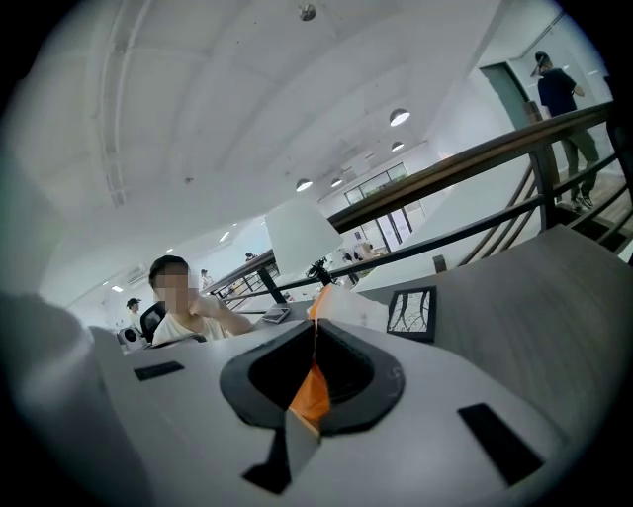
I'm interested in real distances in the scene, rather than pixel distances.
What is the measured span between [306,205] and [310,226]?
61 mm

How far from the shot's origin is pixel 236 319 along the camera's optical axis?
2.133ft

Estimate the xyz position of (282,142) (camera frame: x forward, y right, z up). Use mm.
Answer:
(3252, -881, 2695)

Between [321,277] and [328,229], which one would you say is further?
[321,277]

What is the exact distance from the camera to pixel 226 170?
3.182 meters

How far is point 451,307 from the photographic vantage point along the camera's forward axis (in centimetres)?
23.0

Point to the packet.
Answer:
(340, 307)

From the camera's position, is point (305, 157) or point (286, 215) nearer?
point (286, 215)

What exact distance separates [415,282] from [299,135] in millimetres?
4205

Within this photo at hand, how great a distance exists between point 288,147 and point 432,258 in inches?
160.62

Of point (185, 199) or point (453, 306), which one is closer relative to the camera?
point (453, 306)

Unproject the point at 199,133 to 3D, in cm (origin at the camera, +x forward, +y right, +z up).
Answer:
(183.9, -209.7, 206.4)

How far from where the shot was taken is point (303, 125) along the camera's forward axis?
9.724 feet

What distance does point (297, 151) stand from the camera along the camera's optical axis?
12.464 feet

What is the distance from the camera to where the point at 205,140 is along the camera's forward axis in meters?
2.058

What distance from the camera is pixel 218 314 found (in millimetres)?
592

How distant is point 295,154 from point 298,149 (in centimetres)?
22.2

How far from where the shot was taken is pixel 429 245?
425mm
